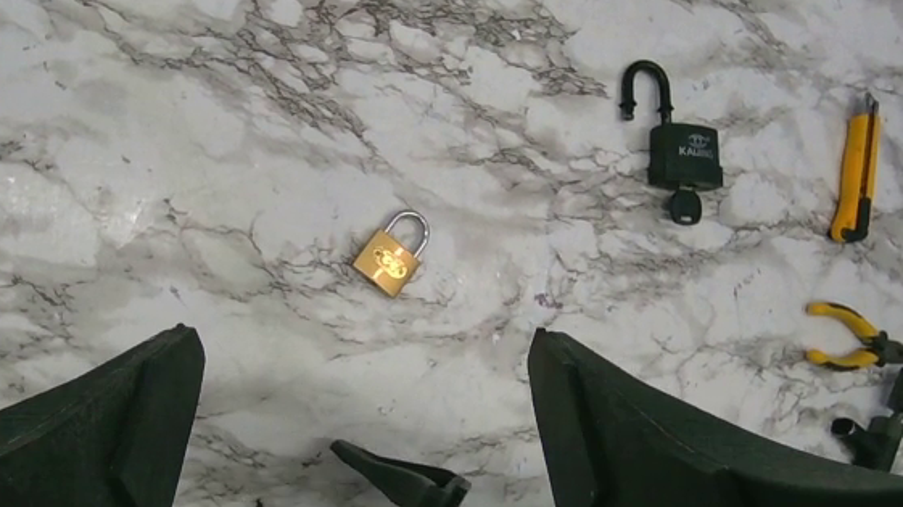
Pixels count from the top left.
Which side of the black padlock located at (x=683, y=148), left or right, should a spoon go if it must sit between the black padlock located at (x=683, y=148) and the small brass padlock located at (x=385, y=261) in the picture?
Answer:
left
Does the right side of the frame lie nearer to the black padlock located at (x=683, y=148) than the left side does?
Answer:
yes
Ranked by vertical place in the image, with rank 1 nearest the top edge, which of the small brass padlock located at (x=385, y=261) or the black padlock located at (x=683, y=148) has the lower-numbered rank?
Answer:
the black padlock
